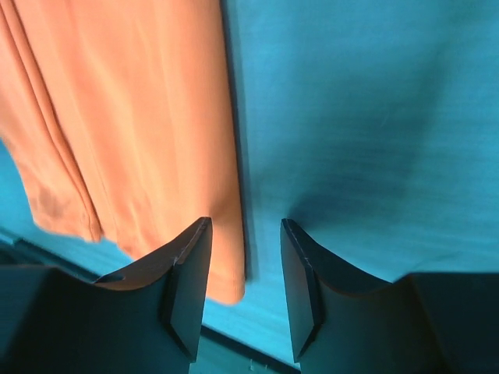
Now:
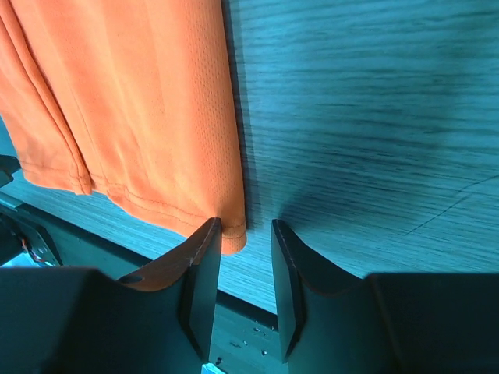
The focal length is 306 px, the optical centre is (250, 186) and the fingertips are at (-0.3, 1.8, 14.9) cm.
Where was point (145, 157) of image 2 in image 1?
[156, 215]
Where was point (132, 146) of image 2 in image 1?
[145, 205]
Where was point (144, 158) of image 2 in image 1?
[155, 216]
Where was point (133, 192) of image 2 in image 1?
[143, 243]
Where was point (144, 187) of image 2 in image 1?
[153, 240]
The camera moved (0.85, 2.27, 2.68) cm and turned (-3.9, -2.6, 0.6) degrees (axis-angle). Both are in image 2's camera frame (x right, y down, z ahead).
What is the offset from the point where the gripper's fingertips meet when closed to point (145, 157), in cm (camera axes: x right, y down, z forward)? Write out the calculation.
Same point in image 1: (156, 215)
Lens distortion: small
Without the rotation = (156, 215) rotated by (3.9, 2.6, -0.6) degrees = (172, 195)
Shift in y = 195 − 157 = 38 px
Pixels from centre = 195 − 186 = 9 px
Depth = (focal length × move down − pixels from centre × move ahead) ÷ shift = (306 × 2.27 − 9 × 2.68) ÷ 38 = (694.62 − 24.12) ÷ 38 = 670.5 ÷ 38 = 17.6 cm
Right of the camera = (x − centre x) × depth ÷ focal length = (145 − 250) × 17.6 ÷ 306 = -6.0 cm
Down from the camera = (y − centre y) × depth ÷ focal length = (157 − 186) × 17.6 ÷ 306 = -1.7 cm
Offset = (right, down, depth) − fingertips = (-6.0, -1.7, 17.6) − (-0.3, 1.8, 14.9) = (-5.7, -3.5, 2.7) cm
Would closing now pinch that exact spot? no
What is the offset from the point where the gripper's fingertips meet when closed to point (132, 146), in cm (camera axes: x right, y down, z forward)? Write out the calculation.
Same point in image 1: (145, 205)
Lens distortion: small
Without the rotation = (145, 205) rotated by (3.9, 2.6, -0.6) degrees = (161, 185)
Shift in y = 185 − 146 = 39 px
Pixels from centre = 185 − 186 = -1 px
Depth = (focal length × move down − pixels from centre × move ahead) ÷ shift = (306 × 2.27 − (-1) × 2.68) ÷ 39 = (694.62 − (-2.68)) ÷ 39 = 697.3 ÷ 39 = 17.9 cm
Right of the camera = (x − centre x) × depth ÷ focal length = (132 − 250) × 17.9 ÷ 306 = -6.9 cm
Down from the camera = (y − centre y) × depth ÷ focal length = (146 − 186) × 17.9 ÷ 306 = -2.3 cm
Offset = (right, down, depth) − fingertips = (-6.9, -2.3, 17.9) − (-0.3, 1.8, 14.9) = (-6.6, -4.1, 3.0) cm
Would closing now pinch that exact spot? no
